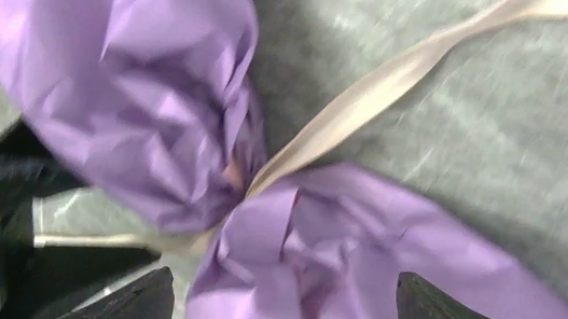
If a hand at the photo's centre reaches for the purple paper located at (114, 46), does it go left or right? left
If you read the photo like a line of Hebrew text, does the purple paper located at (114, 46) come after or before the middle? after
